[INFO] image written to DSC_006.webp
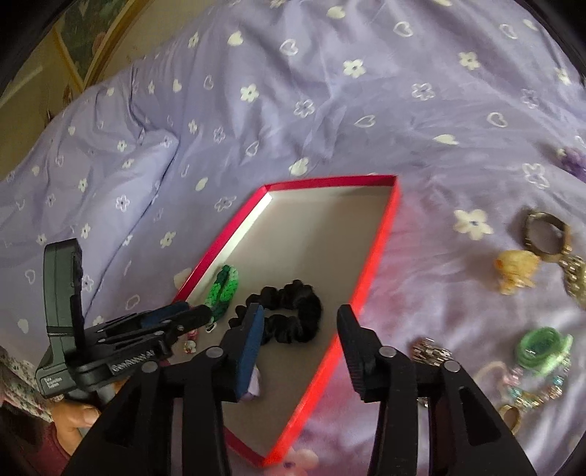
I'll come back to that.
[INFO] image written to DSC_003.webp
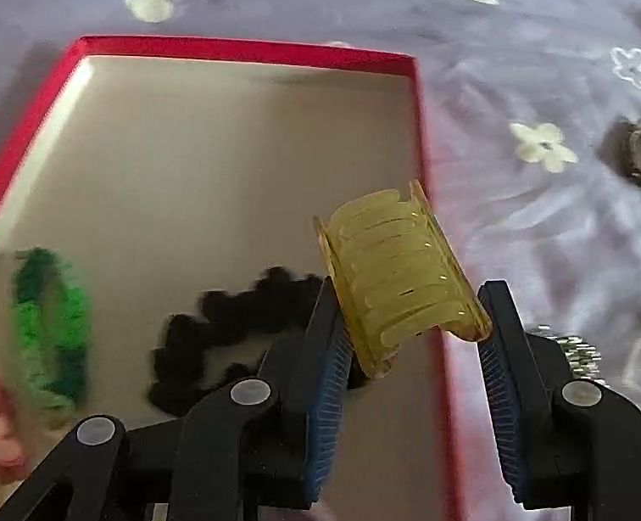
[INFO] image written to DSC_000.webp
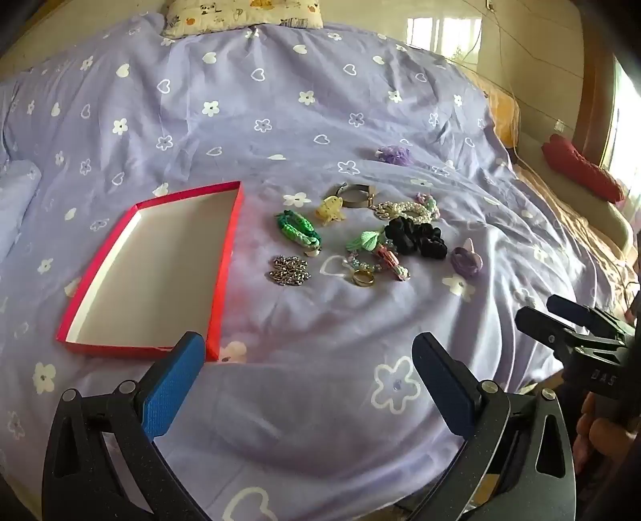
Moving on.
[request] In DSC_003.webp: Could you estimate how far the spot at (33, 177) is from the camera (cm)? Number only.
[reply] 25.0
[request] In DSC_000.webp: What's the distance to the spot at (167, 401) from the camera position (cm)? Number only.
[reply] 6.4
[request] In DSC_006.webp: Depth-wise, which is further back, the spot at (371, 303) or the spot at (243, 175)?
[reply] spot at (243, 175)
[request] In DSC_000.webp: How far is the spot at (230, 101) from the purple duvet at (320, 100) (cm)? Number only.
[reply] 23.1
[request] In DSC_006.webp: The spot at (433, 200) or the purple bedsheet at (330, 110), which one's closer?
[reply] spot at (433, 200)
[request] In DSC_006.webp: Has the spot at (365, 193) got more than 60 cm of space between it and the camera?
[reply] no
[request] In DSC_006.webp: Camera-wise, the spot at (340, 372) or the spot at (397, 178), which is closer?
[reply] spot at (340, 372)
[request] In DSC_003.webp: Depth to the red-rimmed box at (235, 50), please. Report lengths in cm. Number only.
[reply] 28.7
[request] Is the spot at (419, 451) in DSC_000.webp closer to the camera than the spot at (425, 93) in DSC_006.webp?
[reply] yes
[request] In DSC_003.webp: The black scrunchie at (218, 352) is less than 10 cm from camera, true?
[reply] no
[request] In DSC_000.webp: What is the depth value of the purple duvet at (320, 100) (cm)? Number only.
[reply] 53.9
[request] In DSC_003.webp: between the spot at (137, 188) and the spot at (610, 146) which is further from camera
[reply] spot at (610, 146)
